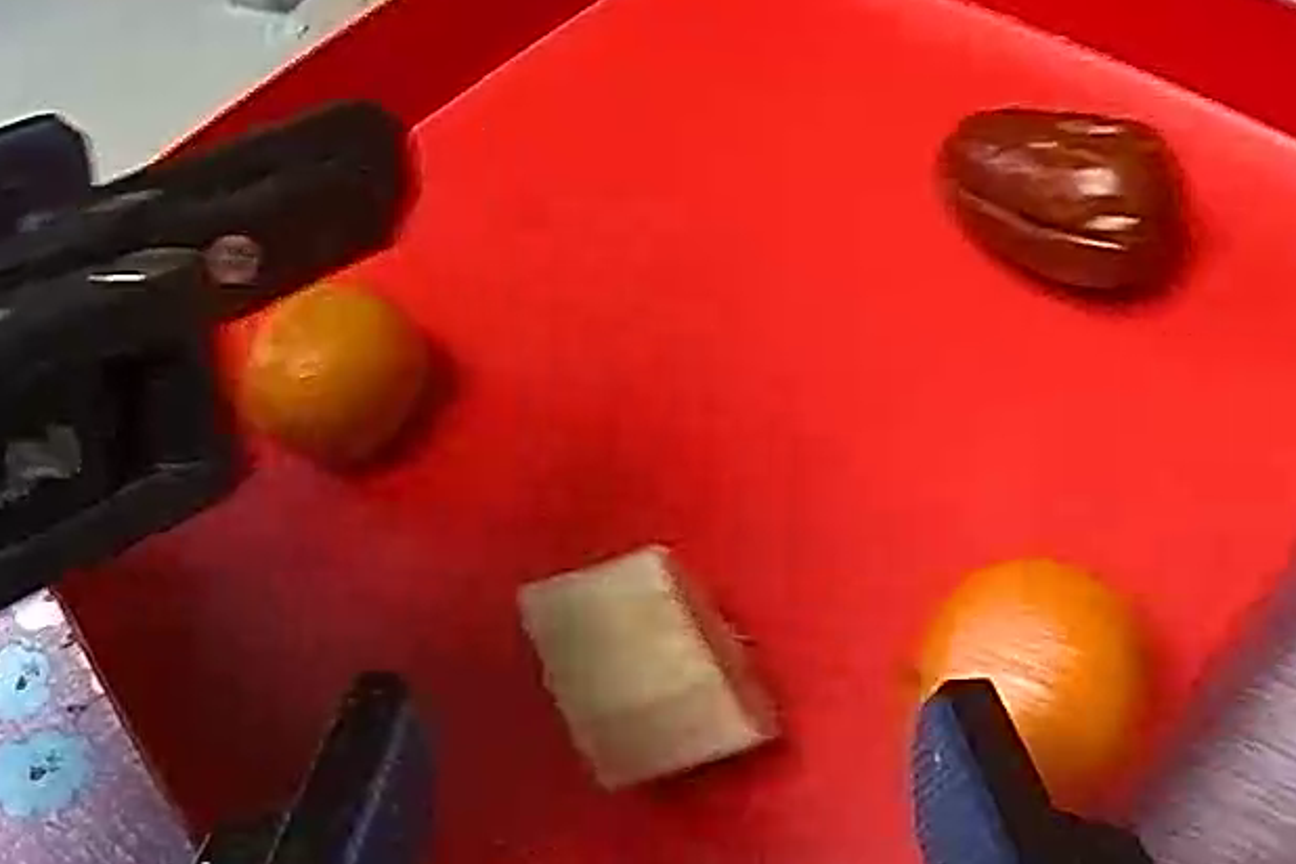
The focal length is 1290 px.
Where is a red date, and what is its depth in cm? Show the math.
Pixel: (1060, 200)
Endpoints: (1064, 112), (1064, 296)
Apparent size = 296 − 112 = 184 px
Physical size ≈ 3.2 cm
Distance from the camera = focal length × physical size ÷ apparent size = 1290 × 3.2 ÷ 184 = 22.4 cm
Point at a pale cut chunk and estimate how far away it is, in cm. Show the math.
Pixel: (646, 667)
Endpoints: (606, 560), (688, 771)
Apparent size = √((688 − 606)² + (771 − 560)²) = 226 px
Physical size ≈ 3.1 cm
Distance from the camera = focal length × physical size ÷ apparent size = 1290 × 3.1 ÷ 226 = 17.7 cm
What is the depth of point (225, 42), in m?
2.183
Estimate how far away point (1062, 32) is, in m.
0.270
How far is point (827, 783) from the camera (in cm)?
17.7
